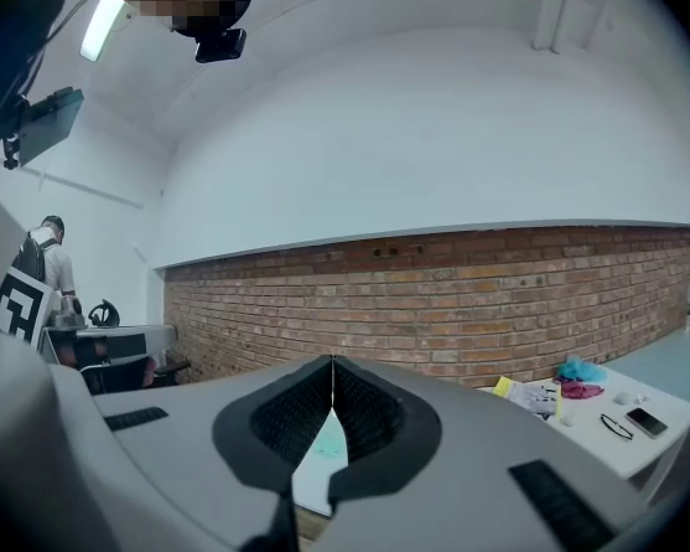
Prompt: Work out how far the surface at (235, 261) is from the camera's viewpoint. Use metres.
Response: 1.156 m.

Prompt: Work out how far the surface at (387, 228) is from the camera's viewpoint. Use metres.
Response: 0.694 m.

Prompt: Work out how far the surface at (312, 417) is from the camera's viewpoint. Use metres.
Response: 0.091 m.

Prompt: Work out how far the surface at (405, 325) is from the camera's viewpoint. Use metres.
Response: 0.774 m.

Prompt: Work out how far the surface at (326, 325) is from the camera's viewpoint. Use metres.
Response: 0.896 m.

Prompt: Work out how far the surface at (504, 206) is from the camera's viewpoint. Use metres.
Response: 0.547 m.

